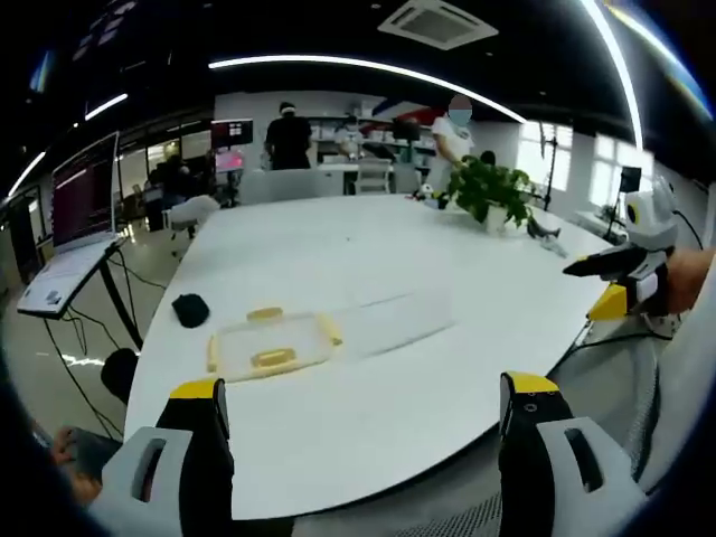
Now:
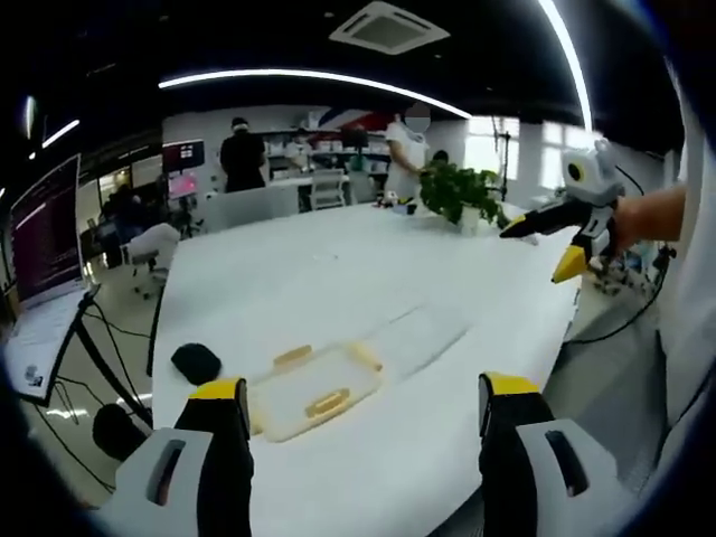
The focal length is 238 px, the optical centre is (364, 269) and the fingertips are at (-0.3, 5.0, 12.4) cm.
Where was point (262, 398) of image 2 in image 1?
[226, 346]
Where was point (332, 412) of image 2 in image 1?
[278, 368]
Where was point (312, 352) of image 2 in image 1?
[282, 316]
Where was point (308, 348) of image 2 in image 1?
[278, 310]
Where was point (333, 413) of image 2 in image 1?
[279, 370]
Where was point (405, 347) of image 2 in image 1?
[373, 329]
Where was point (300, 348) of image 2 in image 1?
[271, 308]
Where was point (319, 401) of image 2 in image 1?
[263, 353]
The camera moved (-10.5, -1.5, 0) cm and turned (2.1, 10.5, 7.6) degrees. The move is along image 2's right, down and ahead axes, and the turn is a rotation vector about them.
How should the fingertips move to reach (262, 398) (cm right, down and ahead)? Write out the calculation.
Match in image 1: (226, 346)
Lens distortion: too large to triangulate
Depth ≈ 26.2 cm
Right of the camera ≈ -13.7 cm
Down from the camera ≈ 17.4 cm
Offset = (right, down, depth) - fingertips = (-13.7, 17.4, 26.2) - (-0.3, 5.0, 12.4) = (-13.4, 12.4, 13.8) cm
Between the fingers? no
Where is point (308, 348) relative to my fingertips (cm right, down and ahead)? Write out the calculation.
Match in image 1: (278, 310)
Lens distortion: small
Corrected for the turn = (278, 310) rotated by (-2.1, -10.5, -7.6) degrees = (231, 338)
Parallax in x = 231 - 308 = -77 px
Pixels from centre = 231 - 364 = -133 px
Depth = (focal length · move right - pixels from centre · move ahead) / parallax = (238 · (-10.5) - (-133) · 0) / (-77) = (-2499 - 0) / (-77) = -2499 / (-77) = 32.5 cm
Right of the camera ≈ -8.1 cm
Down from the camera ≈ 11.5 cm
Offset = (right, down, depth) - fingertips = (-8.1, 11.5, 32.5) - (-0.3, 5.0, 12.4) = (-7.8, 6.5, 20.1) cm
Between the fingers? no
